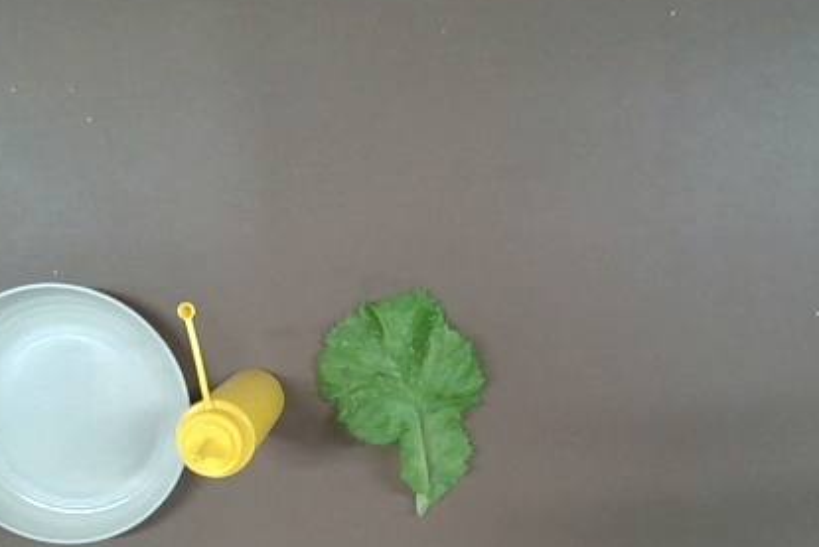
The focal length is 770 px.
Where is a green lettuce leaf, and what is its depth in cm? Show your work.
Pixel: (401, 376)
Edges: (349, 316), (469, 455)
Apparent size = √((469 − 349)² + (455 − 316)²) = 184 px
True size ≈ 13.9 cm
Depth = focal length × true size / apparent size = 770 × 13.9 / 184 = 58.2 cm
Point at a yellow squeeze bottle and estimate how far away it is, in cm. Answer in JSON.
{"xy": [220, 431], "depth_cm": 43.8}
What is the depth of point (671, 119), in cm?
55.5
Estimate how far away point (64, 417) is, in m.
0.585
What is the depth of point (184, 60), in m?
0.548
